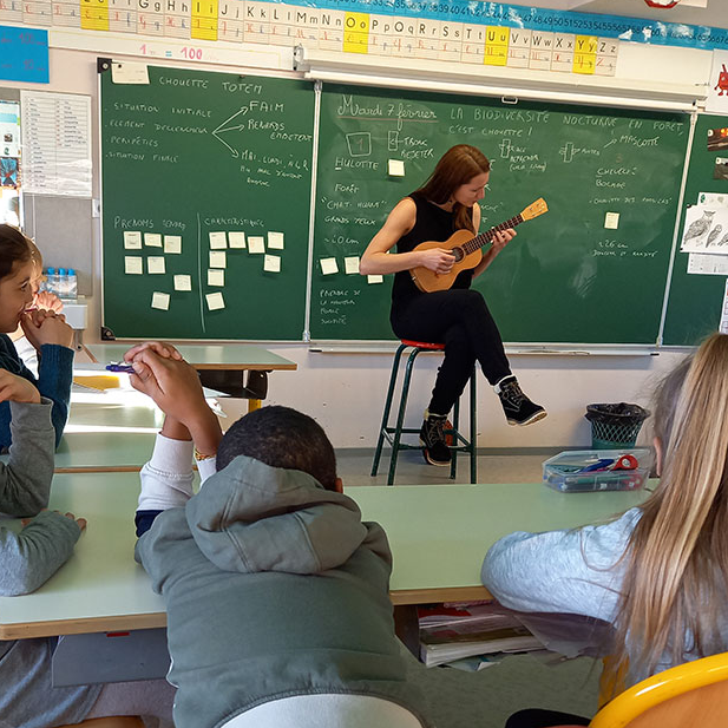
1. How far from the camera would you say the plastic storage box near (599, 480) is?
249.1 centimeters
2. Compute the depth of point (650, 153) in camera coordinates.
505.3 centimeters
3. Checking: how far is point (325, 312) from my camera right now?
488.3 centimeters
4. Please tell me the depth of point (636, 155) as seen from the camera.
504.0 centimeters
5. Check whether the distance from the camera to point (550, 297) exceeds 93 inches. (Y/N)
Y
